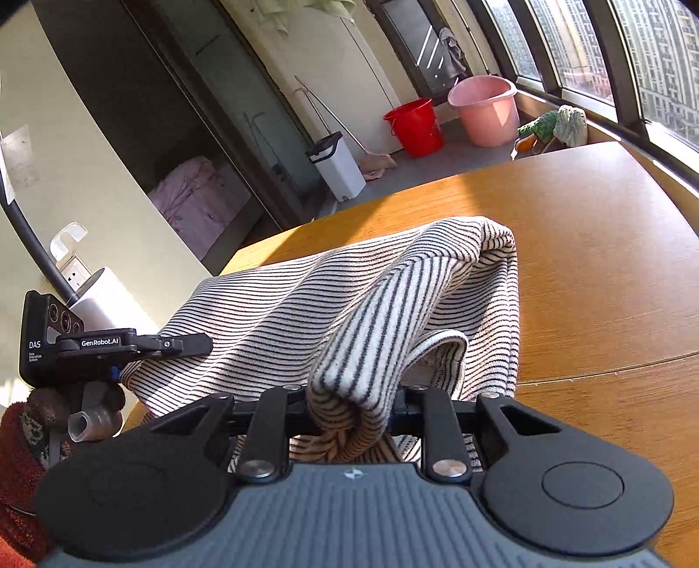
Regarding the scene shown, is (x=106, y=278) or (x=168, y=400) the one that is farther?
(x=106, y=278)

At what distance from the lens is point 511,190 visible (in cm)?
27.6

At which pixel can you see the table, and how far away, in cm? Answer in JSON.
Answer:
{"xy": [589, 261], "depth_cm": 17.7}

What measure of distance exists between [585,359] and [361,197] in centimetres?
185.9

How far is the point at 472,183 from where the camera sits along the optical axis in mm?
321

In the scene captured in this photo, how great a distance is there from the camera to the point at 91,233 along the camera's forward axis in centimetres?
57.1

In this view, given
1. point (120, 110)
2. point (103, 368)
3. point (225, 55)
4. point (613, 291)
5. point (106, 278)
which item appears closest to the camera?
point (613, 291)

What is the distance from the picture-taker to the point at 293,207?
1647mm

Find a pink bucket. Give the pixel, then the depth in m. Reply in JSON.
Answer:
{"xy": [485, 109], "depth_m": 1.438}

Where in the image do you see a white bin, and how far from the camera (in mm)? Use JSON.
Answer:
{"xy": [341, 171], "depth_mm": 1822}

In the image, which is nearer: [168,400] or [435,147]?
[168,400]

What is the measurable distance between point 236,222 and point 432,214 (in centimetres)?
210.7

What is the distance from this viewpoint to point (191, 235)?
173.1cm

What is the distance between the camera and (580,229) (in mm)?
199

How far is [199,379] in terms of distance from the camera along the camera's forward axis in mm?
207

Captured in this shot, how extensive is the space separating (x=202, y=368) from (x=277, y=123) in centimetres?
226.5

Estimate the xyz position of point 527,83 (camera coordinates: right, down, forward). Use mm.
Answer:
(1079, -1341, 1506)

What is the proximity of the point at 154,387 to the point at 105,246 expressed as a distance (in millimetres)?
620

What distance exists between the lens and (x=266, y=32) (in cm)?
161.2

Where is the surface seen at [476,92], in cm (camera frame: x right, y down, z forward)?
(76.6, -128.7, 165.2)

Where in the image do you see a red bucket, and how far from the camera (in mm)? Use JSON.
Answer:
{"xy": [415, 127], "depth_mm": 1801}

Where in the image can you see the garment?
[349, 306]
